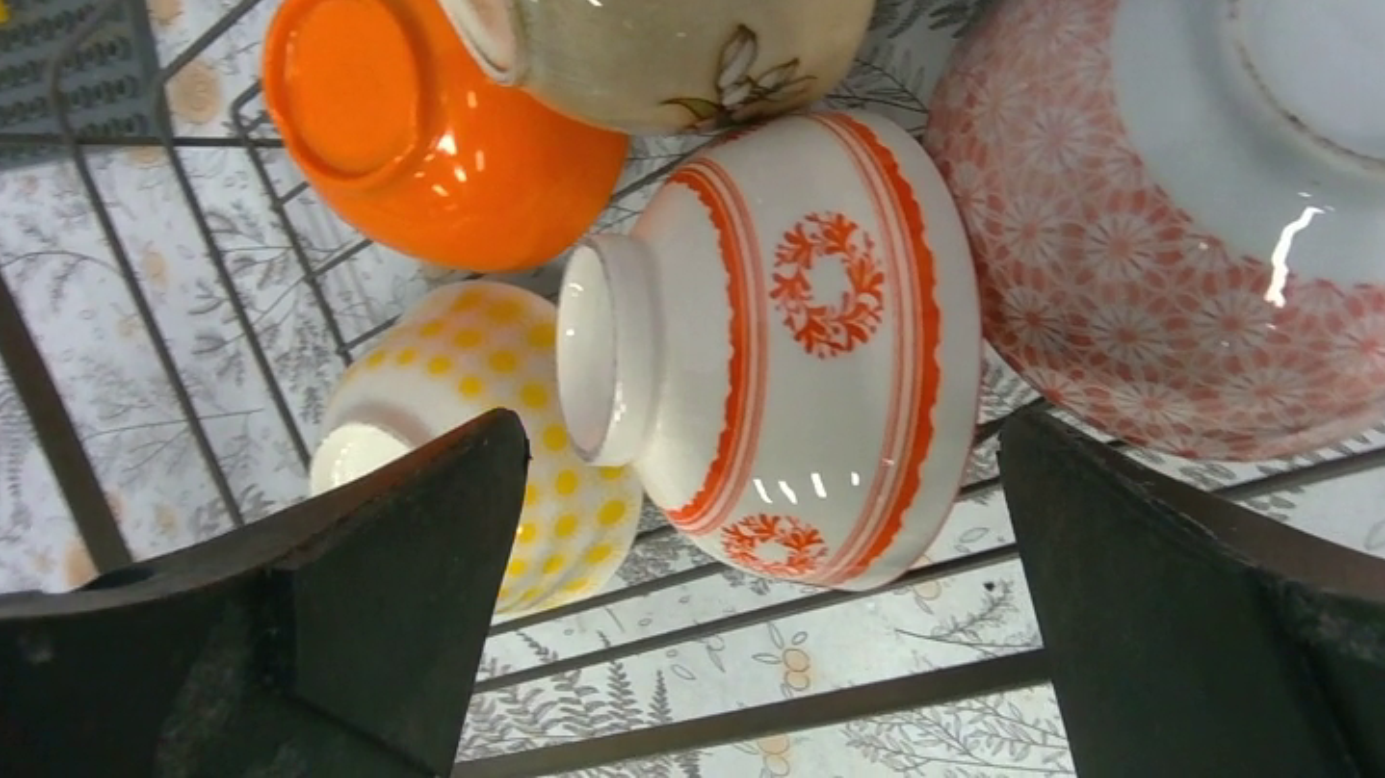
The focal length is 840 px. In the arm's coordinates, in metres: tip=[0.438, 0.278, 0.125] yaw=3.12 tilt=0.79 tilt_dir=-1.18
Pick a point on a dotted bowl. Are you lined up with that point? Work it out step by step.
Dotted bowl: at (461, 363)
Where the gripper would land if lowered straight down: (769, 422)
Error right in the picture: about -0.122 m
Error up in the picture: about -0.009 m, ignoring height (the point only appears above the landing spot because of the viewpoint)
Picture right, in the arm's axes = (cos(yaw), sin(yaw)) = (cos(3.12), sin(3.12)) = (-1.000, 0.022)
Picture up, in the arm's axes = (-sin(yaw), cos(yaw)) = (-0.022, -1.000)
Move = error right * picture right + error up * picture up = -0.122 * (-1.000, 0.022) + (-0.009) * (-0.022, -1.000) = (0.122, 0.006) m
Target = tip + move = (0.438, 0.278) + (0.122, 0.006) = (0.560, 0.284) m
Length of the move = sqrt(0.122^2 + 0.006^2) = 0.122 m
Lined up (within 0.02 m)? 0.122 >= 0.02, so no
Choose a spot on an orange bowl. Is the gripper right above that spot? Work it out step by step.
Orange bowl: at (467, 176)
Where the gripper would land if lowered straight down: (769, 422)
Error right in the picture: about -0.109 m
Error up in the picture: about 0.046 m
Picture right, in the arm's axes = (cos(yaw), sin(yaw)) = (cos(3.12), sin(3.12)) = (-1.000, 0.022)
Picture up, in the arm's axes = (-sin(yaw), cos(yaw)) = (-0.022, -1.000)
Move = error right * picture right + error up * picture up = -0.109 * (-1.000, 0.022) + 0.046 * (-0.022, -1.000) = (0.108, -0.048) m
Target = tip + move = (0.438, 0.278) + (0.108, -0.048) = (0.546, 0.230) m
Length of the move = sqrt(0.108^2 + (-0.048)^2) = 0.118 m
Lined up (within 0.02 m)? 0.118 >= 0.02, so no
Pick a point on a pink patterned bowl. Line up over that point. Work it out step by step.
Pink patterned bowl: at (1254, 143)
Where the gripper would land if lowered straight down: (769, 422)
Error right in the picture: about 0.075 m
Error up in the picture: about 0.049 m
Picture right, in the arm's axes = (cos(yaw), sin(yaw)) = (cos(3.12), sin(3.12)) = (-1.000, 0.022)
Picture up, in the arm's axes = (-sin(yaw), cos(yaw)) = (-0.022, -1.000)
Move = error right * picture right + error up * picture up = 0.075 * (-1.000, 0.022) + 0.049 * (-0.022, -1.000) = (-0.076, -0.047) m
Target = tip + move = (0.438, 0.278) + (-0.076, -0.047) = (0.362, 0.231) m
Length of the move = sqrt((-0.076)^2 + (-0.047)^2) = 0.089 m
Lined up to begin with (within 0.02 m)? 0.089 >= 0.02, so no
